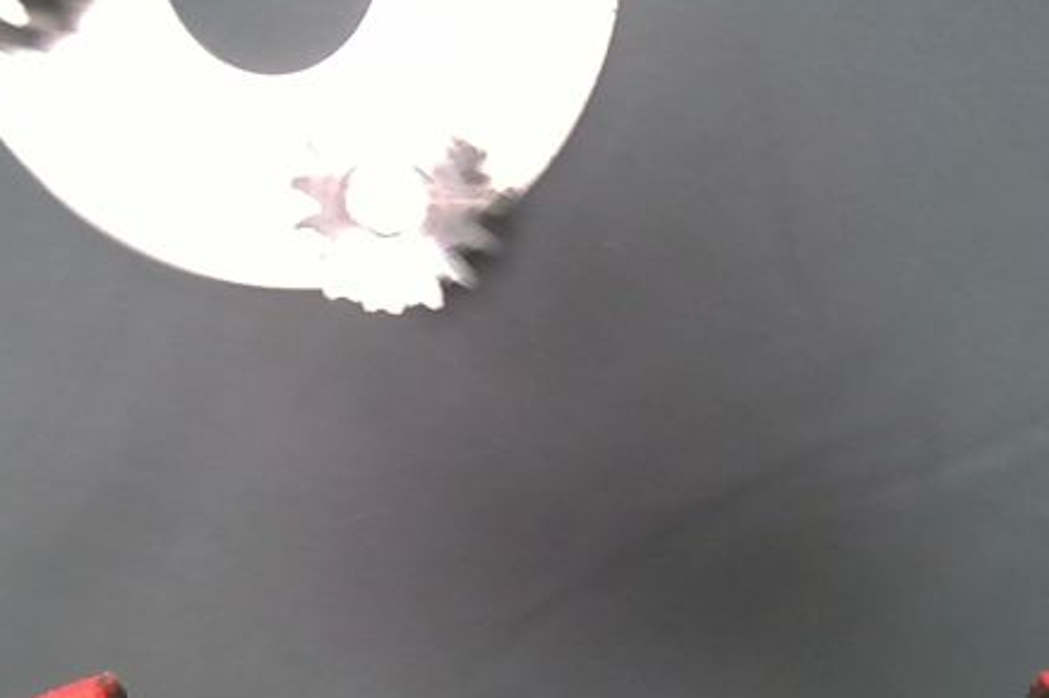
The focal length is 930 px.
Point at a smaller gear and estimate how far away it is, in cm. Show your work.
Pixel: (399, 221)
Edges: (394, 164), (427, 304)
Apparent span = √((427 − 394)² + (304 − 164)²) = 144 px
Actual span ≈ 2.9 cm
Distance from the camera = focal length × actual span ÷ apparent span = 930 × 2.9 ÷ 144 = 18.7 cm
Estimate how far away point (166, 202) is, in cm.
20.0
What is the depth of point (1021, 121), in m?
0.194
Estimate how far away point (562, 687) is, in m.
0.246
